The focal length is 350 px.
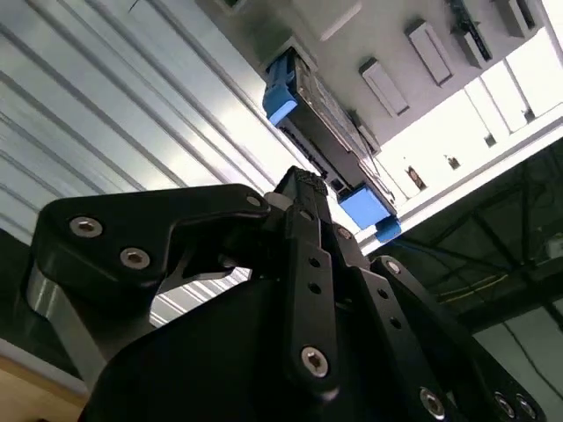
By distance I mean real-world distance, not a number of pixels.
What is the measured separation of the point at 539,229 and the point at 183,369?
171.1 cm

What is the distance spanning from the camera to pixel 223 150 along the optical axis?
36.9cm

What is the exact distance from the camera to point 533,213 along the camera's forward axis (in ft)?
4.441

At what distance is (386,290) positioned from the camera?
3.80 inches

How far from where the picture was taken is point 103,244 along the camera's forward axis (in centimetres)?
7.1

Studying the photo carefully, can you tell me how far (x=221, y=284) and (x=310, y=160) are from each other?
318 mm

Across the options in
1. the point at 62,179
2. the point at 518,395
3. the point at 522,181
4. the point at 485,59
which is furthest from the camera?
the point at 522,181

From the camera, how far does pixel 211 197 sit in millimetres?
103

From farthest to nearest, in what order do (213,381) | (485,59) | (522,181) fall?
(522,181), (485,59), (213,381)

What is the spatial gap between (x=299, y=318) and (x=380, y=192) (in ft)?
0.506

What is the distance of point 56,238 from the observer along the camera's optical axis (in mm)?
67

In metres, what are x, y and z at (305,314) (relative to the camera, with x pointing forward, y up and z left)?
(0.073, -0.022, -0.005)

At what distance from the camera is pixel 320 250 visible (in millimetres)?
100

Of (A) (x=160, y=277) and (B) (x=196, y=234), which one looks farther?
(B) (x=196, y=234)

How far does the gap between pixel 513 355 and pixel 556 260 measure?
560 millimetres

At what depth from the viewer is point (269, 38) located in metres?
0.301

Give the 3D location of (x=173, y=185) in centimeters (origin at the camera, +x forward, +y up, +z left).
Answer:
(39.5, 2.7, 12.0)

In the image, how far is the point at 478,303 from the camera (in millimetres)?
1594

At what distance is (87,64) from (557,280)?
1873 millimetres

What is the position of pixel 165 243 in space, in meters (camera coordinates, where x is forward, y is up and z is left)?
(0.079, -0.008, 0.026)

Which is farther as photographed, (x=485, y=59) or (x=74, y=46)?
(x=74, y=46)

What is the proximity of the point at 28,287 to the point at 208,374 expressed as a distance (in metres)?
0.046
